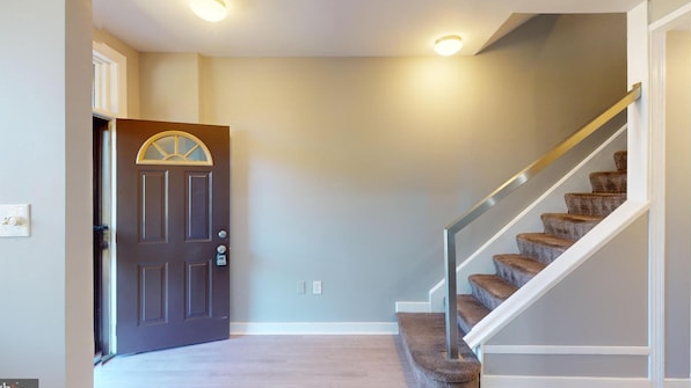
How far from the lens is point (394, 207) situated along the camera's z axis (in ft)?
9.27

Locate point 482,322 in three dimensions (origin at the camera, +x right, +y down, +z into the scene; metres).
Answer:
(0.89, 0.83, 1.96)

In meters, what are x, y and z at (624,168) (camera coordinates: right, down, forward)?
(2.34, -0.21, 2.55)

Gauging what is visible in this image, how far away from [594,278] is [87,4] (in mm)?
3022

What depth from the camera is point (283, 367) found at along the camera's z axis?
7.36 feet

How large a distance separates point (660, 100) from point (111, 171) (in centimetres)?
387

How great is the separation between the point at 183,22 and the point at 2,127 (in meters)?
1.49

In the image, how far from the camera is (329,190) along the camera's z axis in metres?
2.82

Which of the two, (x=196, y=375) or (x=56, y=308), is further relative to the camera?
(x=196, y=375)

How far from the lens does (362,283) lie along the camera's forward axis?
282cm

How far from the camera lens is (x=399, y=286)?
281cm

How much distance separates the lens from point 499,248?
2.75m

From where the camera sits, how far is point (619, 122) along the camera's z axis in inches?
115

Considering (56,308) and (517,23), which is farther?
(517,23)

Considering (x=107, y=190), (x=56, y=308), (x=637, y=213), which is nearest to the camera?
(x=56, y=308)

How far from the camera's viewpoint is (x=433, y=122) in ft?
9.20

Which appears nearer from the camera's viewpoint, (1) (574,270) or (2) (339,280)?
(1) (574,270)

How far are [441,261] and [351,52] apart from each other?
2.07 meters

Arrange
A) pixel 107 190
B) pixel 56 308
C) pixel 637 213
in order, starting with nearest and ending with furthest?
1. pixel 56 308
2. pixel 637 213
3. pixel 107 190

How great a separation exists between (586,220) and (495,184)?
0.77m

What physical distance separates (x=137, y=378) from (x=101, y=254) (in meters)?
0.98

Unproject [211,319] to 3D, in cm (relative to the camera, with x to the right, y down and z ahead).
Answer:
(-117, 110, 263)

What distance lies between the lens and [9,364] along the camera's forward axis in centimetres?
110
